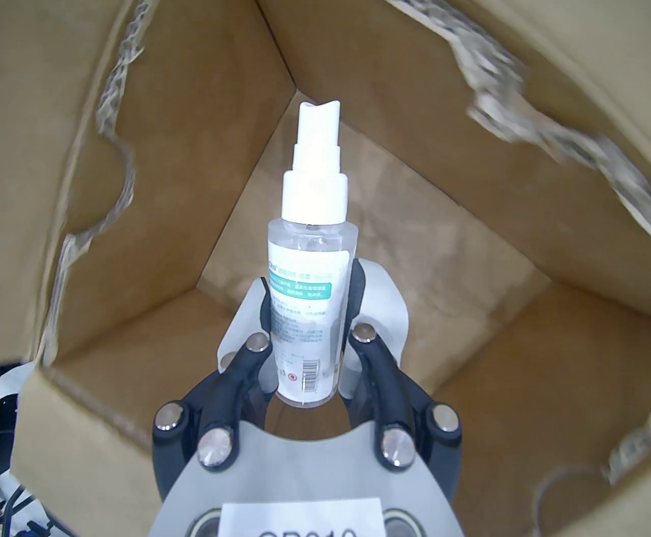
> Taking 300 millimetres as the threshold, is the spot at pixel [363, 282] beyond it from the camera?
no
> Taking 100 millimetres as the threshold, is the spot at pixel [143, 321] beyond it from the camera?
yes
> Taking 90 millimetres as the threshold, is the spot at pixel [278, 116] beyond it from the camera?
yes
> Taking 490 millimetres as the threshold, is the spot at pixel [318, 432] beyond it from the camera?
no
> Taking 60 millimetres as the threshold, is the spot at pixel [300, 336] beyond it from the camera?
yes
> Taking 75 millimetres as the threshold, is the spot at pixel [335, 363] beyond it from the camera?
yes
